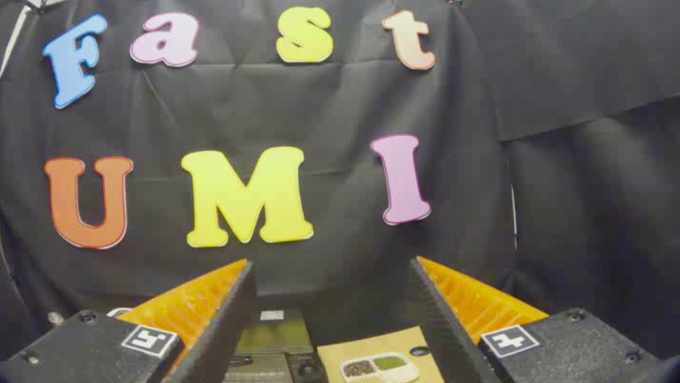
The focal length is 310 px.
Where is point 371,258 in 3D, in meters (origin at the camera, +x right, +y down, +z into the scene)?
(0.090, 0.227, 0.883)

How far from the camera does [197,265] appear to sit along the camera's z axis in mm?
761

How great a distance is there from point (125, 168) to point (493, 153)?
3.927 feet

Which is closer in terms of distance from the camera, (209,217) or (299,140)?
(209,217)

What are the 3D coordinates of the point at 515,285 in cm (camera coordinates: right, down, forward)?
(65.0, 43.6, 97.4)

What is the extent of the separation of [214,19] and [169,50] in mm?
198

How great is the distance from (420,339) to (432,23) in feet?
4.178

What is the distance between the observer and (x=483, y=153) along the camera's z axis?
991 millimetres

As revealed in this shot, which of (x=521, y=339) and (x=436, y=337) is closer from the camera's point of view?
(x=521, y=339)

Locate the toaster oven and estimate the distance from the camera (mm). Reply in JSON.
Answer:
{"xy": [278, 360], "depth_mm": 436}

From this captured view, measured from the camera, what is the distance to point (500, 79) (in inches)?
37.47

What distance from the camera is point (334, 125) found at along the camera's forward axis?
90.4cm

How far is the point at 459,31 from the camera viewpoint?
1014 mm

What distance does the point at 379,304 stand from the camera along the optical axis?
881 millimetres

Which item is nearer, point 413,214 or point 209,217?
point 209,217

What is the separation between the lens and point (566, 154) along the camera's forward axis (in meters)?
0.760

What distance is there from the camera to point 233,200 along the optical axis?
31.95 inches

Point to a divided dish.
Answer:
(380,372)

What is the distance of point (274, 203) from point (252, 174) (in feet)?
0.368
